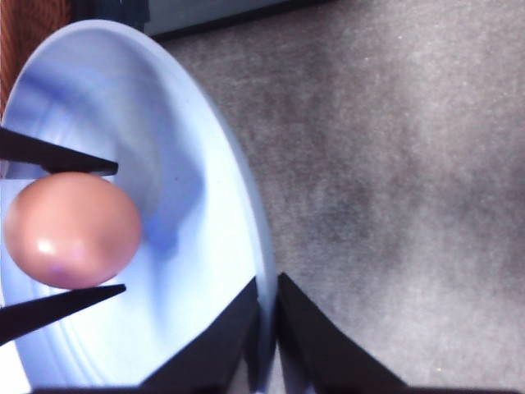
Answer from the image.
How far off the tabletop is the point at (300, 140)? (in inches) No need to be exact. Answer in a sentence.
The point at (300, 140) is 0 in above the tabletop.
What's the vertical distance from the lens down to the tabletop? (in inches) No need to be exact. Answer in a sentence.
The lens's height over the tabletop is 6 in.
